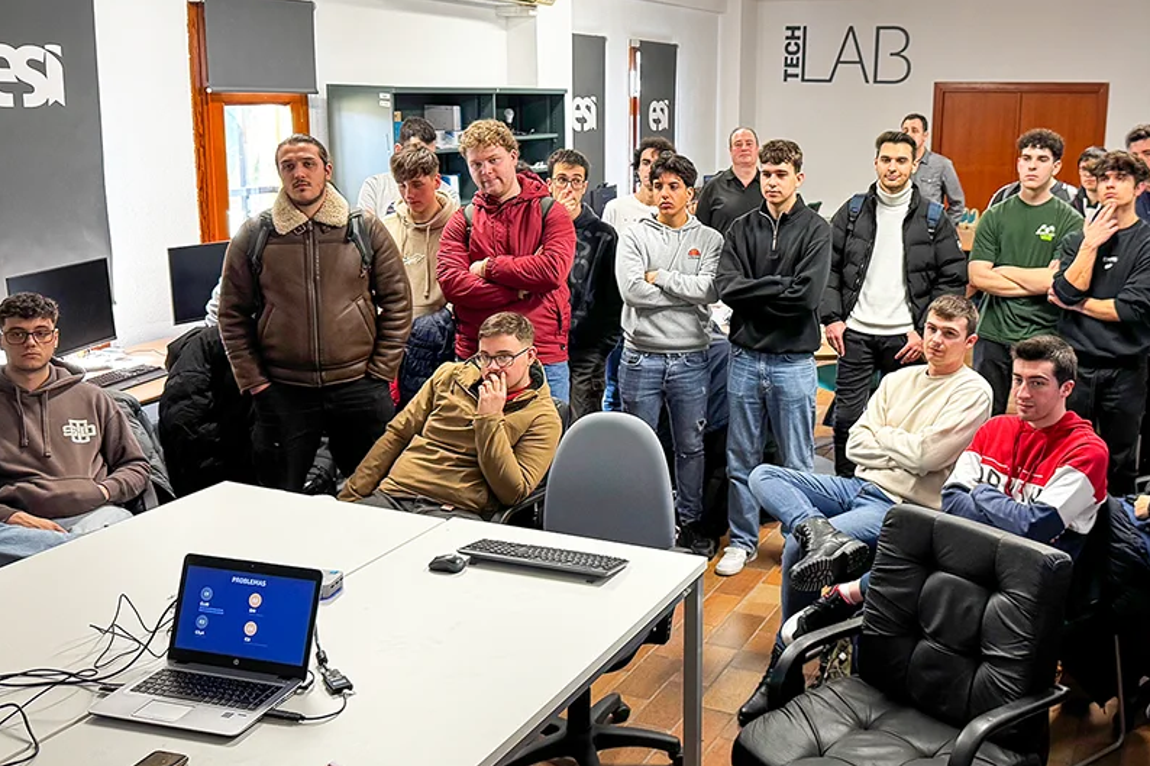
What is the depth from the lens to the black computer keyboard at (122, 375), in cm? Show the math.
Edge pixels: (92, 382), (164, 369)
True span across the line of sight ≈ 30.8 cm
Span in pixels = √((164 - 92)² + (382 - 369)²) = 73 px
Focal length ≈ 1150 px
Distance = focal length × true span / span in pixels = 1150 × 30.8 / 73 = 485.2 cm
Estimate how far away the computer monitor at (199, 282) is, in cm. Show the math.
Edge pixels: (196, 244), (196, 321)
True span across the line of sight ≈ 35.9 cm
Span in pixels = 321 - 244 = 77 px
Distance = focal length × true span / span in pixels = 1150 × 35.9 / 77 = 536.2 cm
